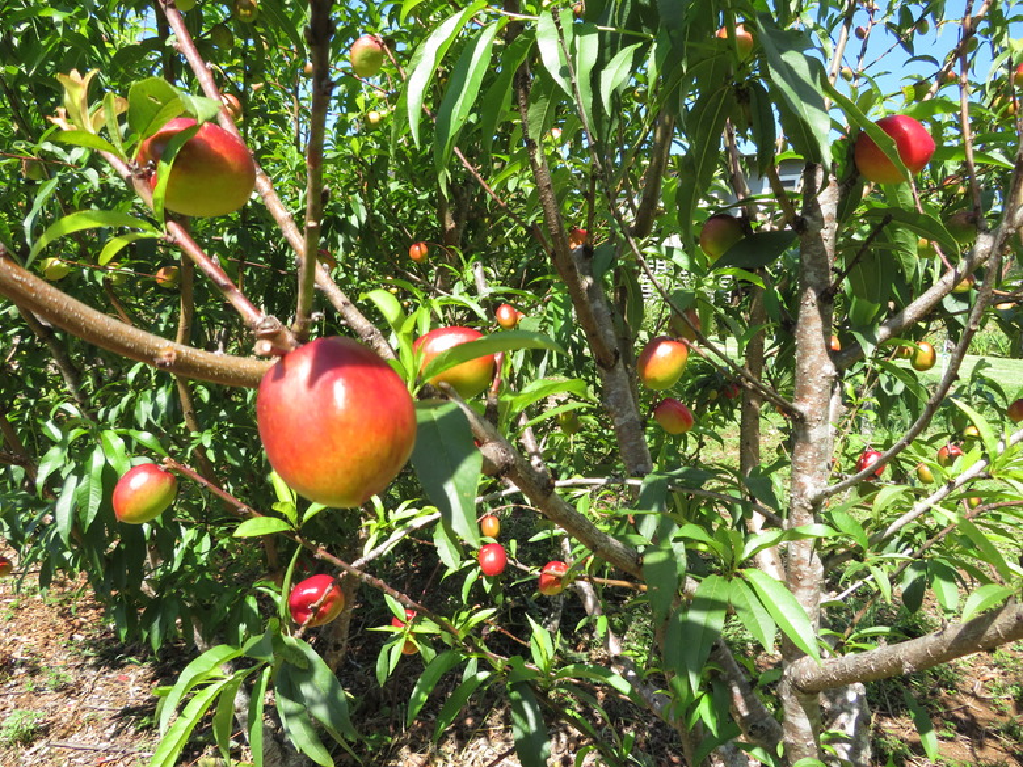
Q1. The red fruit on branch seen at (x=335, y=421) is how far from the green leaf seen at (x=462, y=93)?
Options: 0.061 m | 0.241 m | 0.097 m | 0.153 m
A1. 0.241 m

Q2. Compare the depth of the green leaf seen at (x=462, y=93) and the red fruit on branch seen at (x=335, y=421). Which is farther?
Options: the red fruit on branch | the green leaf
A2. the green leaf

Q3. Out of the spot at pixel (x=339, y=426) and the spot at pixel (x=744, y=559), which one is the farther away?
Options: the spot at pixel (x=744, y=559) | the spot at pixel (x=339, y=426)
A3. the spot at pixel (x=744, y=559)

Q4. How far away does the spot at pixel (x=273, y=386) sit from the point where this was shot?
Options: 0.294 m | 0.432 m | 0.932 m | 0.634 m
A4. 0.294 m

Q5. Looking at this photo, what's the depth of the spot at pixel (x=828, y=194)?
Options: 0.256 m | 0.375 m | 0.550 m
A5. 0.550 m

